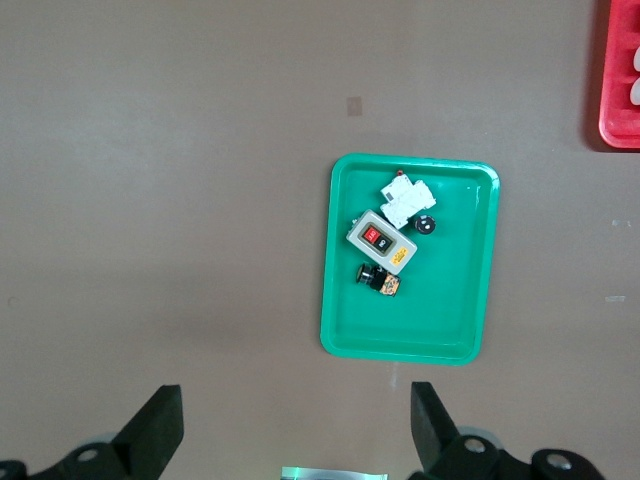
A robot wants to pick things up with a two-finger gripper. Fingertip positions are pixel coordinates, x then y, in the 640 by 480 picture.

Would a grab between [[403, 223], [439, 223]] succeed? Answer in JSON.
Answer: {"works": true}

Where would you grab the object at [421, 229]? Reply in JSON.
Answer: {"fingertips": [[416, 238], [426, 208]]}

